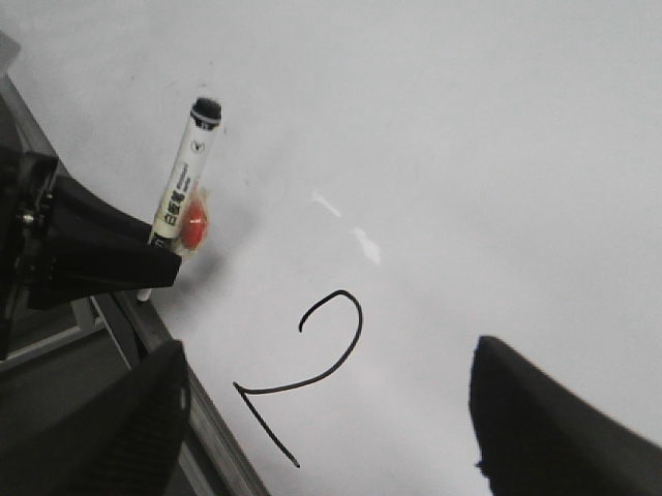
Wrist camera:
If I poke the marker at pixel (203, 123) on its left side, will it slide toward the centre of the photo?
yes
If the whiteboard at pixel (442, 160) were nudged away from the picture's centre line, which way would it travel, left or right?
right
With the least rotation, the arm should get the marker at pixel (203, 123) off the edge of the image. Should the camera yaw right or left?
right
